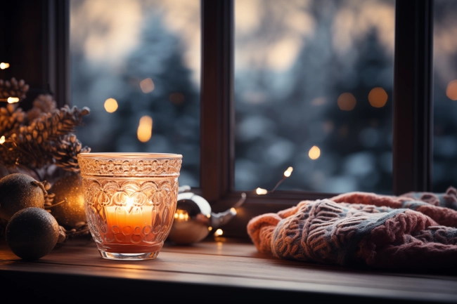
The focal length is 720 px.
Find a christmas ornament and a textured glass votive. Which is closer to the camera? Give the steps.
Christmas ornament: pixel (197, 217), depth ≈ 72.8 cm
Textured glass votive: pixel (130, 201), depth ≈ 64.7 cm
Compare the depths: 64.7 < 72.8
Closer to the camera: textured glass votive
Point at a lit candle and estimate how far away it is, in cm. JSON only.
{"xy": [129, 222], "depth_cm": 64.6}
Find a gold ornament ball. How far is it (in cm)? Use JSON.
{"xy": [70, 201], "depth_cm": 71.9}
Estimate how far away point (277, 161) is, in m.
0.819
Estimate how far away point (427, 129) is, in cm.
75.5
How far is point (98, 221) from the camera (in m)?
0.653
